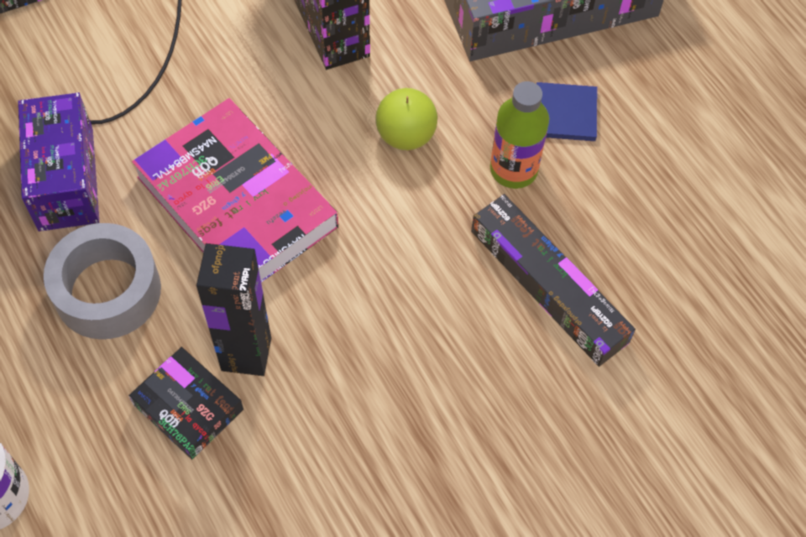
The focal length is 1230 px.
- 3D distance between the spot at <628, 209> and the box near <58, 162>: 62 cm
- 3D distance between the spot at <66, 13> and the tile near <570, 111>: 62 cm
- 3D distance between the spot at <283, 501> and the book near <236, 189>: 34 cm
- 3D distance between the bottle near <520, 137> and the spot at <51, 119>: 50 cm
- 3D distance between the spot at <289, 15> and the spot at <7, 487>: 66 cm
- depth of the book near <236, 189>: 133 cm
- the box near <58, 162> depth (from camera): 130 cm
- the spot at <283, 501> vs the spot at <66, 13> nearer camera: the spot at <283, 501>
